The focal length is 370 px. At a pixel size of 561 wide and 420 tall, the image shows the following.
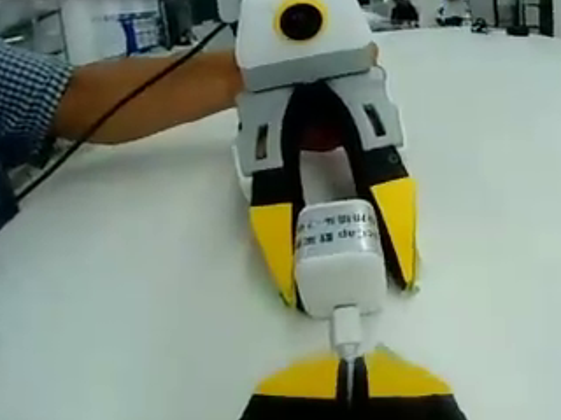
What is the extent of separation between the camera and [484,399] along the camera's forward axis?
0.349ft

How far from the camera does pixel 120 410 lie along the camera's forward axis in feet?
0.440

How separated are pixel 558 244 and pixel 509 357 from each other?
85 mm

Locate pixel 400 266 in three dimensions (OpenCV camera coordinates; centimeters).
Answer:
(5.5, 2.7, 16.4)

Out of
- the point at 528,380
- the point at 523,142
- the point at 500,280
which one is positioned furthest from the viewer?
the point at 523,142

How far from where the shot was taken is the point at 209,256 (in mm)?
225

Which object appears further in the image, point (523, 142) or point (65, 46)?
point (65, 46)

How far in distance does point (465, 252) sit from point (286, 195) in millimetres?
99

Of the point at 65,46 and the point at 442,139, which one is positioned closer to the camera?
the point at 442,139

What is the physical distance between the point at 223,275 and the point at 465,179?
18.0 cm

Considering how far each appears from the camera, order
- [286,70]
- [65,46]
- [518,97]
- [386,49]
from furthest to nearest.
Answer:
[65,46]
[386,49]
[518,97]
[286,70]

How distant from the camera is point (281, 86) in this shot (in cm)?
20.9

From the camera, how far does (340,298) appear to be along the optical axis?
0.474ft

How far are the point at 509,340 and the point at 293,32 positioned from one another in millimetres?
175

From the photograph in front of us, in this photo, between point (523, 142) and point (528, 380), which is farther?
point (523, 142)

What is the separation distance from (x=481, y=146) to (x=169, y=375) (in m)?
0.294

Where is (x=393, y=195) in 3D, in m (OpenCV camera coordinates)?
(0.055, -0.007, 0.174)

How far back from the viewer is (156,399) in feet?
0.454

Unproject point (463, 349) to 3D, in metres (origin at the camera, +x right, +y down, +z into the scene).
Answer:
(0.071, 0.059, 0.129)

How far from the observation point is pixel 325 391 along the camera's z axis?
90 millimetres

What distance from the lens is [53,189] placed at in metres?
0.398

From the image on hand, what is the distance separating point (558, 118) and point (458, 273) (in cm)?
29.1

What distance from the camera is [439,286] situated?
6.42 inches
